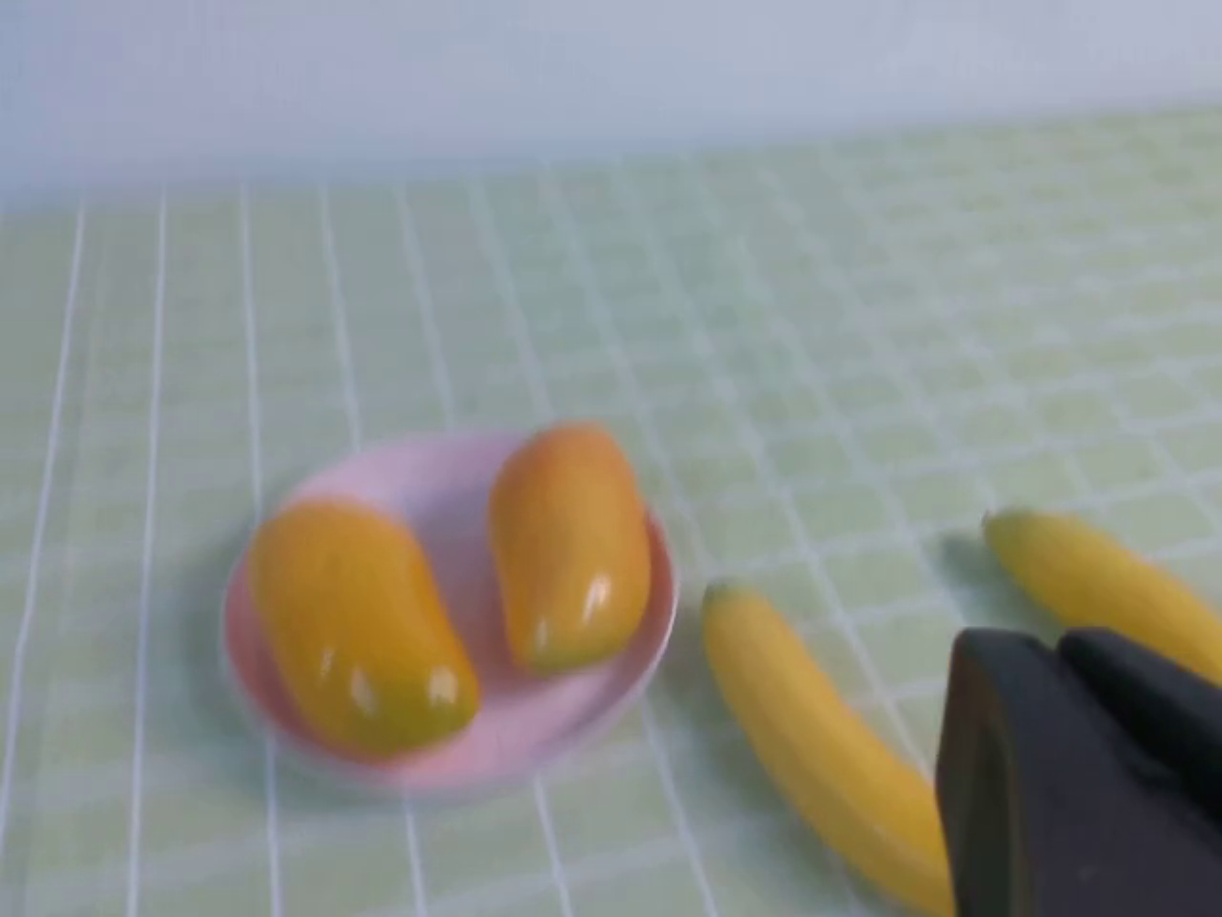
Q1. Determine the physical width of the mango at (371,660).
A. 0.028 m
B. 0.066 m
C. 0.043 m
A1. B. 0.066 m

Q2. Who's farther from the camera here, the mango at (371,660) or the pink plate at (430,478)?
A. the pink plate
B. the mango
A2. A. the pink plate

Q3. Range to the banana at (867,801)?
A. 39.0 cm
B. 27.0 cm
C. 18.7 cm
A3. A. 39.0 cm

